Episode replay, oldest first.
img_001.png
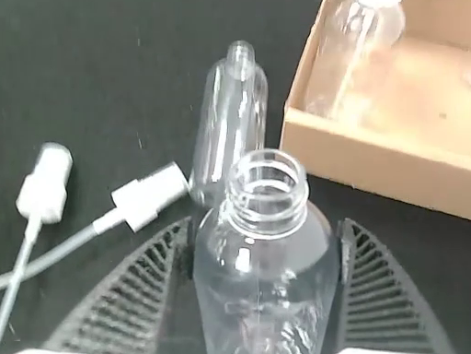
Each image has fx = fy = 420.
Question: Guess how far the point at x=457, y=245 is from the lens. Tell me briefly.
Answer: The point at x=457, y=245 sits 24.4 cm from the camera.

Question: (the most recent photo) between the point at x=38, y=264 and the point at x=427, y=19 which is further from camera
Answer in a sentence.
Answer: Of the point at x=38, y=264 and the point at x=427, y=19, the one farther from the camera is the point at x=427, y=19.

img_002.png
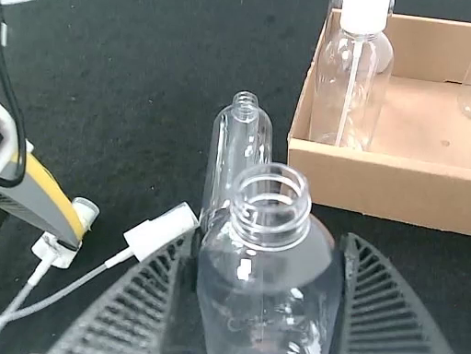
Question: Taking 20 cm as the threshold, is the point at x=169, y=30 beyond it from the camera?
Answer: Yes.

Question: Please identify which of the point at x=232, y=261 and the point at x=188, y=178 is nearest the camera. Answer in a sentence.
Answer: Of the point at x=232, y=261 and the point at x=188, y=178, the one in front from the camera's view is the point at x=232, y=261.

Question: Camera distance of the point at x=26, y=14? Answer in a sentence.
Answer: From where the picture was taken, the point at x=26, y=14 is about 44.7 cm away.

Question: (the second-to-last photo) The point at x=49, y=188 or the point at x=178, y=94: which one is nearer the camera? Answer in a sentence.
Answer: Between the point at x=178, y=94 and the point at x=49, y=188, the nearer to the camera turns out to be the point at x=49, y=188.

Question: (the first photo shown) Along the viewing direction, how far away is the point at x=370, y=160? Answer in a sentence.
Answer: The z-distance from the camera to the point at x=370, y=160 is 23.2 cm.

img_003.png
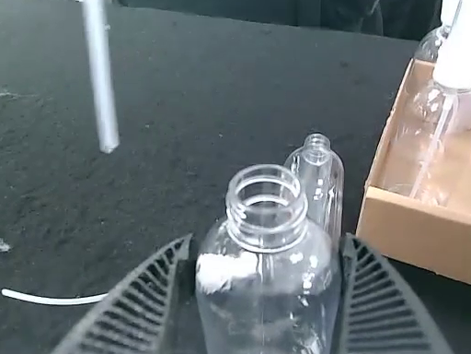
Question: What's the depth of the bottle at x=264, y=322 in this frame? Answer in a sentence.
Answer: The camera is separated from the bottle at x=264, y=322 by 11.5 cm.

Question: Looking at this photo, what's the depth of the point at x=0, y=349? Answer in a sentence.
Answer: Looking through the camera, the point at x=0, y=349 is about 24.1 cm away.

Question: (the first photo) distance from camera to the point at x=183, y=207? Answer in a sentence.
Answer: Measured from the camera, the point at x=183, y=207 is 26.3 cm away.

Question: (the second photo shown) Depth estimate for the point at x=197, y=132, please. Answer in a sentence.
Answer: The point at x=197, y=132 lies at roughly 31.3 cm from the camera.

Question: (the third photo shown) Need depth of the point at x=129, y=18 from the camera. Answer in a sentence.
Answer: The point at x=129, y=18 has a depth from the camera of 52.0 cm.

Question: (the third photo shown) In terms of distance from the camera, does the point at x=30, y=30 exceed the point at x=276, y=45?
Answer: Yes.

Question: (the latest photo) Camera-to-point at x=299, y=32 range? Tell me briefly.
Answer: The point at x=299, y=32 is at a depth of 46.0 cm.

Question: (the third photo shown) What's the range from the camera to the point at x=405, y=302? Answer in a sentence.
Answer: Along the camera's viewing axis, the point at x=405, y=302 is 9.7 cm out.

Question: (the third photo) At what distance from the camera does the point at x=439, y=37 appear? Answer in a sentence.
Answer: As far as I can tell, the point at x=439, y=37 is 26.0 cm from the camera.

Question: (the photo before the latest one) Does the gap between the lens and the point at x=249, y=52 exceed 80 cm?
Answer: No.

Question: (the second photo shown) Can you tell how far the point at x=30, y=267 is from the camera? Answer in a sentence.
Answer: As far as I can tell, the point at x=30, y=267 is 26.2 cm from the camera.

